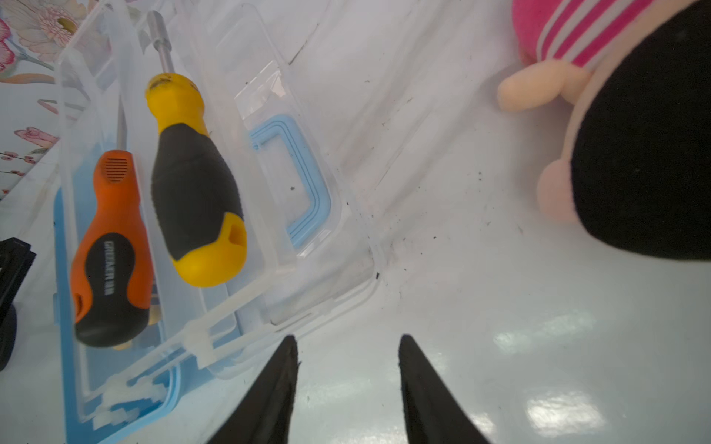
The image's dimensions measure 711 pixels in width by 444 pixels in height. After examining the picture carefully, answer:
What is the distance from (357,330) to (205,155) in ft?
0.530

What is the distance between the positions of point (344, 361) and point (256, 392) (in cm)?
15.2

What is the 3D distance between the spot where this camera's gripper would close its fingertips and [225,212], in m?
0.069

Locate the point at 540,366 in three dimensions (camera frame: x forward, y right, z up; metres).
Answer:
(0.152, 0.119, -0.090)

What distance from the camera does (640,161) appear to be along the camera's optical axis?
103mm

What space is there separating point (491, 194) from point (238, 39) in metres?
0.336

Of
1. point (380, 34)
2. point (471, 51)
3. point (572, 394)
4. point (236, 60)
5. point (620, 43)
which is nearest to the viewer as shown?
point (620, 43)

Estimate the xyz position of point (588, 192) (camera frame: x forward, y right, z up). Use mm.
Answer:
(117, 115, 8)

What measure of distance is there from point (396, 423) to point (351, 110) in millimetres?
239

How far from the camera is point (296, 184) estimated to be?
24.4 cm

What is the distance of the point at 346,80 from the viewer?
23.9cm

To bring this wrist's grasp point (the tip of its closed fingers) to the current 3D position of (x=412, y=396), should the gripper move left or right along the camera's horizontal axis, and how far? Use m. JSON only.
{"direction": "right", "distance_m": 0.022}

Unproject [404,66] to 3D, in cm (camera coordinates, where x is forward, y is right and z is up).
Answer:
(21.7, 5.2, 11.8)

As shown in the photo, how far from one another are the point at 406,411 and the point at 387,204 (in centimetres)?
13.9

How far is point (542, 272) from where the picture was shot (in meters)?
0.158

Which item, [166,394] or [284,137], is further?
[284,137]

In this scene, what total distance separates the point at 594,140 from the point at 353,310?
0.177m

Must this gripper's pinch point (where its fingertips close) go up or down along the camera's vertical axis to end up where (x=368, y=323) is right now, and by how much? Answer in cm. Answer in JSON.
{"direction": "down", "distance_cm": 3.4}

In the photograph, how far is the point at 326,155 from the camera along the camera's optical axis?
23.5cm

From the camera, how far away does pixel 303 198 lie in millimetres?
238

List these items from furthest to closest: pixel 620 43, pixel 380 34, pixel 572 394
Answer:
pixel 380 34 > pixel 572 394 > pixel 620 43

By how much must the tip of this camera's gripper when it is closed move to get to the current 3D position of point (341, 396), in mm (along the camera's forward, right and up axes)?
(104, -3, -89)

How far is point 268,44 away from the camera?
0.951 feet

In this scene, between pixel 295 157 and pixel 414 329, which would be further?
pixel 295 157

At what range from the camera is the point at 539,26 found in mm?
142

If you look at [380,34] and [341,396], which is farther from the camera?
[380,34]

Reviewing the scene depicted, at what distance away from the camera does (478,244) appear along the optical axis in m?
0.175
